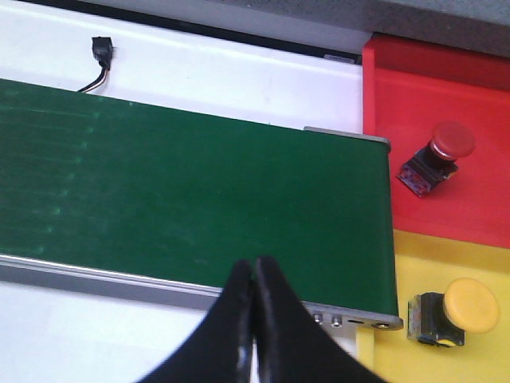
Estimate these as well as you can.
Q1. What lateral offset separates the yellow button @ [472, 309] from the gripper's fingertips (inches)?
A1. right 5.8 in

Q2. Current distance from fingertips to the red tray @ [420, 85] (inches)?
A2. 17.6 in

Q3. can u tell if the red button @ [452, 143] is left or right of gripper
A3. right

Q4. Moving forward 5 in along where it's aimed, does the hand stay short of the red button @ [452, 143]?
A4. yes

Q5. How much approach distance remains between the fingertips and the yellow button @ [472, 309] (inches)?
A5. 5.1 in

